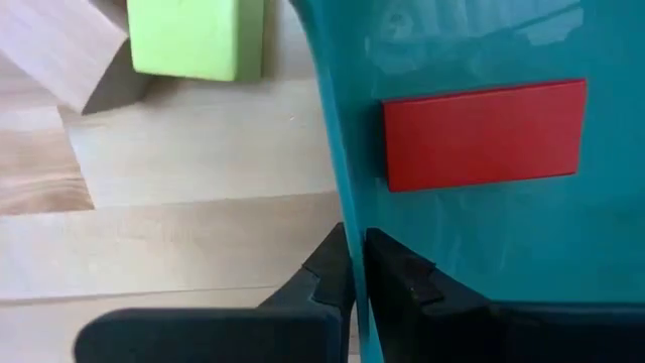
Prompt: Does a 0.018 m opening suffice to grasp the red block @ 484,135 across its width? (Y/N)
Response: N

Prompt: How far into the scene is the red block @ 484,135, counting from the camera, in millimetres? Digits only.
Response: 100

